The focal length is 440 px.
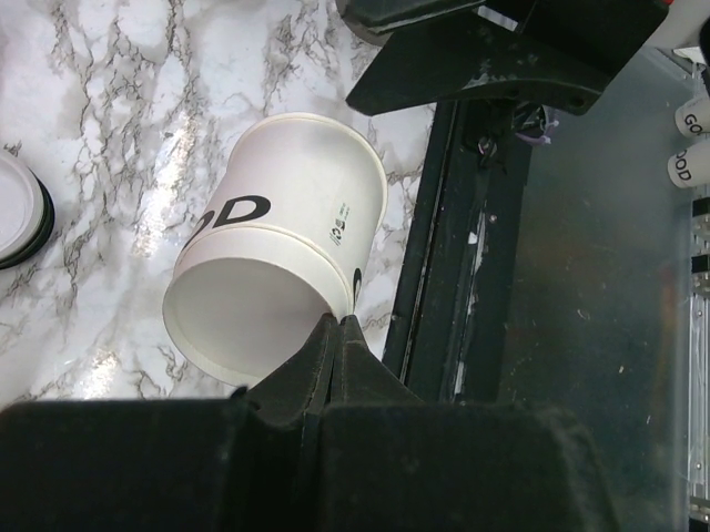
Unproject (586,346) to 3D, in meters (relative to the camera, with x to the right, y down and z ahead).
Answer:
(0.318, 0.105, 0.601)

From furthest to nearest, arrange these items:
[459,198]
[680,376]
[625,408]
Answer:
[680,376]
[625,408]
[459,198]

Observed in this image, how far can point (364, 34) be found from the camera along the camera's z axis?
20.60 inches

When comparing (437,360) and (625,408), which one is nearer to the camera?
(437,360)

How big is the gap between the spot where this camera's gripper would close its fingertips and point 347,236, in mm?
35

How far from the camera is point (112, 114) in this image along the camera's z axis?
0.397 meters

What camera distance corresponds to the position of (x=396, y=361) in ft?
1.572

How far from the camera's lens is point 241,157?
183 mm

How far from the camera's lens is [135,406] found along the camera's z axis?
0.113ft

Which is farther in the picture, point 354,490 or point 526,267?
point 526,267

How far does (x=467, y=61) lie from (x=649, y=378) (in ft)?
2.109

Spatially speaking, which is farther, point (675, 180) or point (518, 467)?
point (675, 180)

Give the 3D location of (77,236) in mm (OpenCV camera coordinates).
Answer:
(-241, -30, 369)

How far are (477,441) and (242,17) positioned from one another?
21.28 inches

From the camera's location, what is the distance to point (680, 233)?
2.427 ft

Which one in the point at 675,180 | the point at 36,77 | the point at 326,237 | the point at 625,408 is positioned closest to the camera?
the point at 326,237

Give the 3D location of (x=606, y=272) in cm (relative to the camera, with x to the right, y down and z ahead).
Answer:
(37.0, 0.1, 64.3)

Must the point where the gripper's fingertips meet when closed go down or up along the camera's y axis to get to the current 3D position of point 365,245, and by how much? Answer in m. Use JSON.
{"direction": "up", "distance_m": 0.029}

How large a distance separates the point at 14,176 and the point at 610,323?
2.339 feet

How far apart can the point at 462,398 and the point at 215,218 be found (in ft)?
1.382

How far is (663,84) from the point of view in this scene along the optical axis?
0.796 meters

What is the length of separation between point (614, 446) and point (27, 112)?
30.40 inches

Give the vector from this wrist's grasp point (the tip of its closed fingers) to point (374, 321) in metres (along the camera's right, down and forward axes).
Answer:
(0.024, 0.036, 0.324)

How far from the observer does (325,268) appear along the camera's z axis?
14.7 cm

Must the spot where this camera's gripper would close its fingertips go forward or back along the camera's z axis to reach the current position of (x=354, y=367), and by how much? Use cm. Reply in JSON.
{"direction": "back", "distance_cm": 5.3}

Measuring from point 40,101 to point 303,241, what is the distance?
0.372m

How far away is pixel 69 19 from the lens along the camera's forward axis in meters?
0.395
